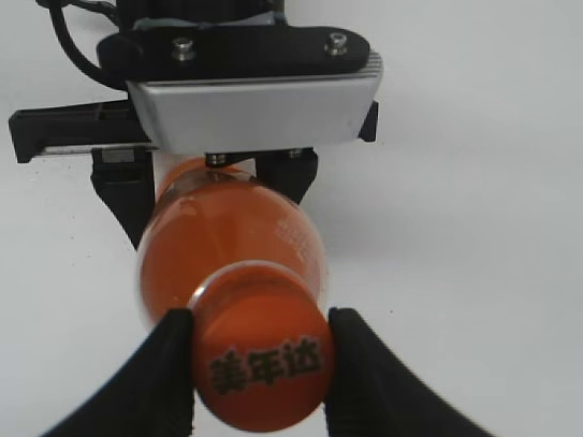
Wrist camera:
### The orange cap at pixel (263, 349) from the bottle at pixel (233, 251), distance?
about 1.4 in

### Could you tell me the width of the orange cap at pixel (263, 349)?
about 1.1 in

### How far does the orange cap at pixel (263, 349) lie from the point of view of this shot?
about 3.9 in

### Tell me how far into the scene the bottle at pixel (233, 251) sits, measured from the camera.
about 5.1 in

